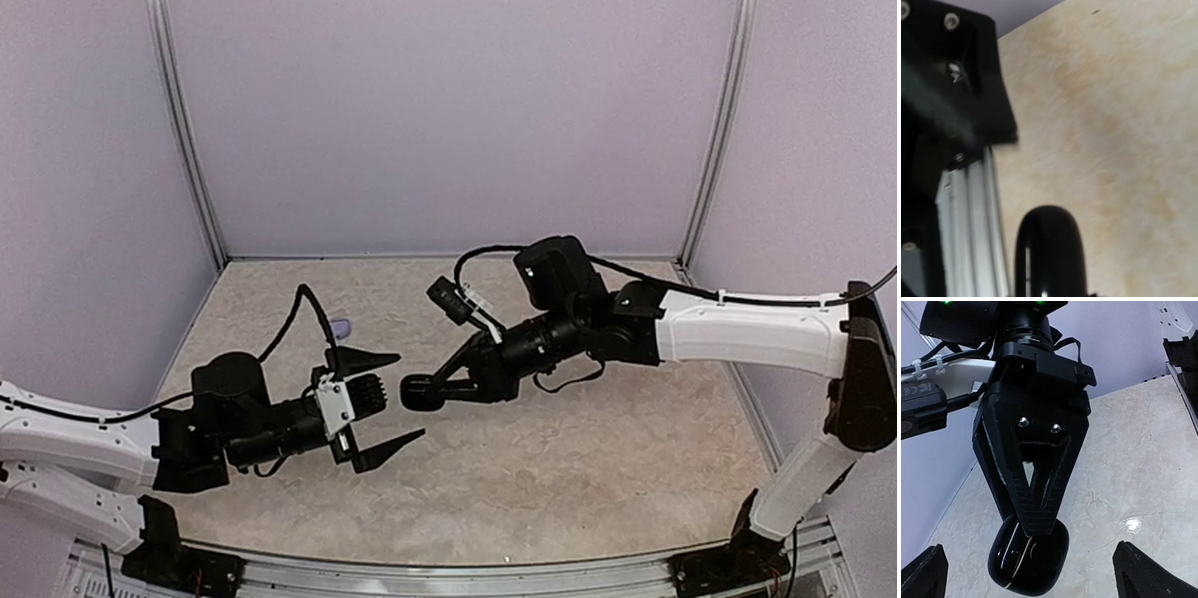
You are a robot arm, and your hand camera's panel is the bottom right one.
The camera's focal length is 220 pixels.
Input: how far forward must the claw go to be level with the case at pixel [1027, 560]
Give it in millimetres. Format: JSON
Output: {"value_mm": 10}
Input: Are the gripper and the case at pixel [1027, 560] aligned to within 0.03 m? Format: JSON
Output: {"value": true}
